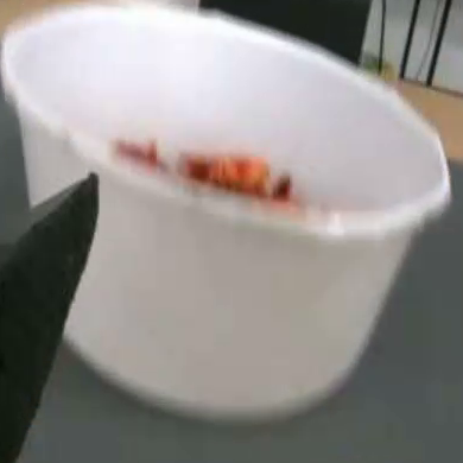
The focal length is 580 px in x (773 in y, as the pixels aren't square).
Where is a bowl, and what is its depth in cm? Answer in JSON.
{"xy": [226, 211], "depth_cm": 20.8}
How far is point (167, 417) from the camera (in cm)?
26.0
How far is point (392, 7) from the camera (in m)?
2.81
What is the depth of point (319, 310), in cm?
24.7
